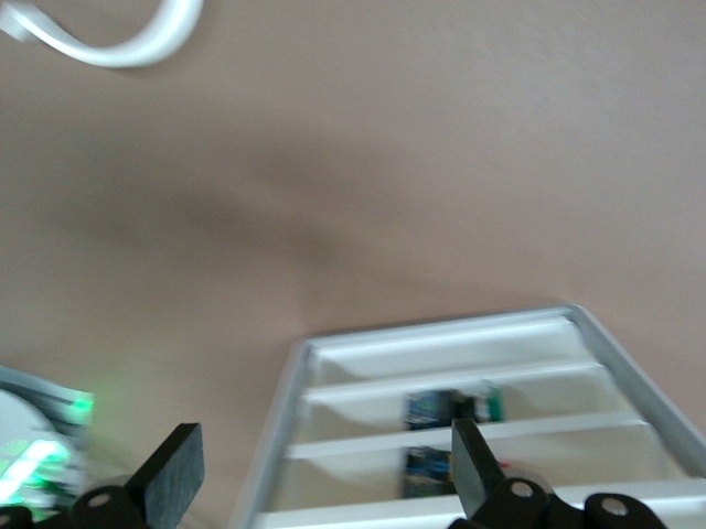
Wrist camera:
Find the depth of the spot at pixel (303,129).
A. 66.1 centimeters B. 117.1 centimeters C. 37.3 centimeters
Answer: C
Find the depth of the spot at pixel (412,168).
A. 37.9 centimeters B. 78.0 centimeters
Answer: A
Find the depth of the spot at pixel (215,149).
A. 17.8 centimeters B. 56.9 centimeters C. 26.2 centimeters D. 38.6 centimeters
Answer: D
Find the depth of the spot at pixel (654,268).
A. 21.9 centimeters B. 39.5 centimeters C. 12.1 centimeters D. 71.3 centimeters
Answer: B
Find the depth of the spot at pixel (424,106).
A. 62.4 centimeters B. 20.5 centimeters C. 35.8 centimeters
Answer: C
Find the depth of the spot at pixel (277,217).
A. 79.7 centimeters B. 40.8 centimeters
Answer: B
